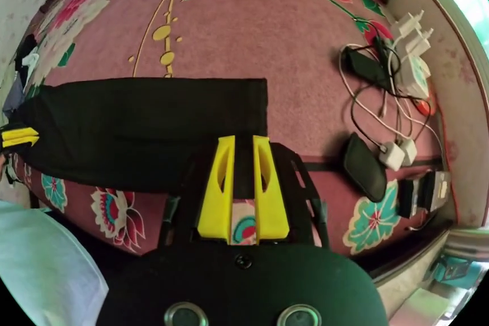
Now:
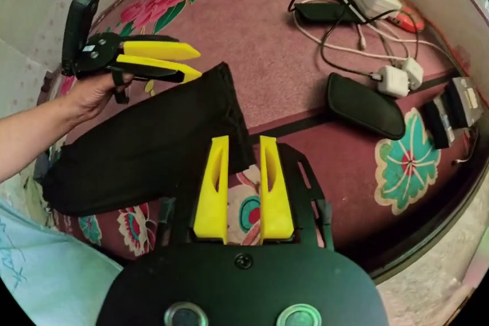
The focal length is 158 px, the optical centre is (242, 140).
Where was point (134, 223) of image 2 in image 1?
[113, 206]
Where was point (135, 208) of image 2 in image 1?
[118, 192]
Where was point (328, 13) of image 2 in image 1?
[371, 72]
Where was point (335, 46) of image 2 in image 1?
[362, 104]
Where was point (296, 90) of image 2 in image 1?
[319, 134]
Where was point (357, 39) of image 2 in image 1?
[380, 105]
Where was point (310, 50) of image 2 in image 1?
[342, 99]
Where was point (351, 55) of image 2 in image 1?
[371, 118]
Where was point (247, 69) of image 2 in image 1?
[283, 93]
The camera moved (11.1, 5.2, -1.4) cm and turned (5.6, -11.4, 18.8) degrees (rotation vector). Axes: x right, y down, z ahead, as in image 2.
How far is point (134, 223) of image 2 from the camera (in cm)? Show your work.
Same point in image 1: (113, 206)
Lens distortion: too large to triangulate
Depth: about 34.6 cm
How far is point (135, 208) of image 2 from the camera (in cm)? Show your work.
Same point in image 1: (118, 192)
Lens distortion: too large to triangulate
Depth: about 35.2 cm
